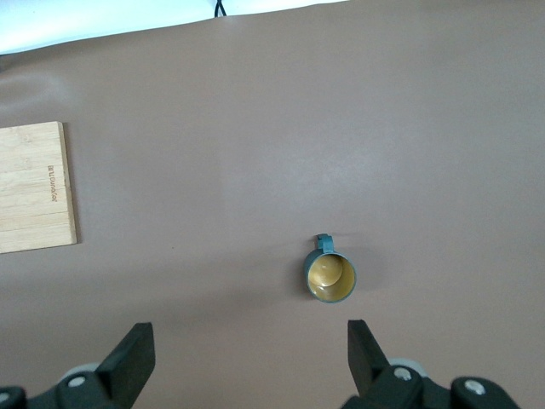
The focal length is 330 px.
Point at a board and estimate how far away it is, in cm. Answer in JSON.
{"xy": [37, 212], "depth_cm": 62.2}
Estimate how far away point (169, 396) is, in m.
0.64
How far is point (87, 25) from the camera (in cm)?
63.6
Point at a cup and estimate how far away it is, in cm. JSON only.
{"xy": [329, 273], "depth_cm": 62.5}
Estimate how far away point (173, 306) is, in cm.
63.6
